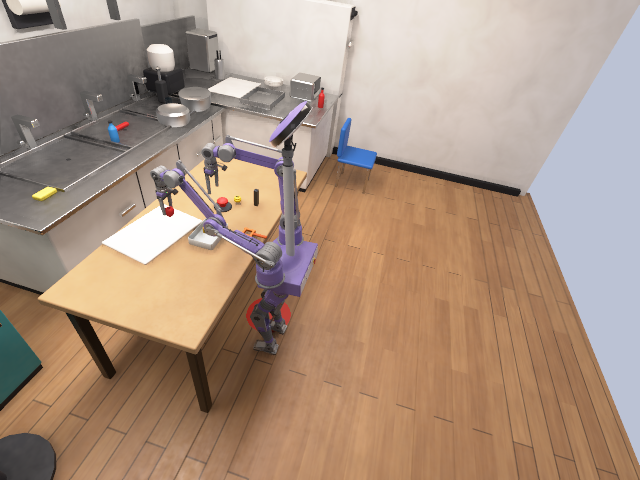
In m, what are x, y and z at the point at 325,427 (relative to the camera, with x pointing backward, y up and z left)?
(-2.187, -1.200, -0.035)

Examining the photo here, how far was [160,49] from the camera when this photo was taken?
3544mm

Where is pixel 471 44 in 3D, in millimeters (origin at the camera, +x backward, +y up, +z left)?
(-3911, 2238, -1734)

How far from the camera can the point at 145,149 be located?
9.430 feet

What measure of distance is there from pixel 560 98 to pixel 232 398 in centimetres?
468.1

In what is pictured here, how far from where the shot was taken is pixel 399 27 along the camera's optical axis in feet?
13.096

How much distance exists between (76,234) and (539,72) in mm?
4837

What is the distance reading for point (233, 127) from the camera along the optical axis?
392.5 cm

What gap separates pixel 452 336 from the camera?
284.2cm

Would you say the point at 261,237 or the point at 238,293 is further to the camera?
the point at 238,293

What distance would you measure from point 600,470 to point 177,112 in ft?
14.007

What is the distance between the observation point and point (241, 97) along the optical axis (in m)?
3.800

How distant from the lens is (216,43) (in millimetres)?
4388

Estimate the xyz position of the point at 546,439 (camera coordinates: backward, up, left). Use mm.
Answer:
(-2292, -1339, -1520)

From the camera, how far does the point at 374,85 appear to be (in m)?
4.447

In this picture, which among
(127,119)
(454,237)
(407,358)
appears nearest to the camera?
(407,358)

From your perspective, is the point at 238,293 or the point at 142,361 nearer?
the point at 142,361

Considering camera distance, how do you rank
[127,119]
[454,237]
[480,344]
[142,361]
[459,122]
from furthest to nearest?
[459,122] → [454,237] → [127,119] → [480,344] → [142,361]

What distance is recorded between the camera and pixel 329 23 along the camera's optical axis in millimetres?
3960

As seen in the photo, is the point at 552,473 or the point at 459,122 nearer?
the point at 552,473

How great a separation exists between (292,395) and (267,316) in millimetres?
556

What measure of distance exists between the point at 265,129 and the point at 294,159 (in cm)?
45.9

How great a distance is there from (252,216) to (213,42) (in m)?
3.162
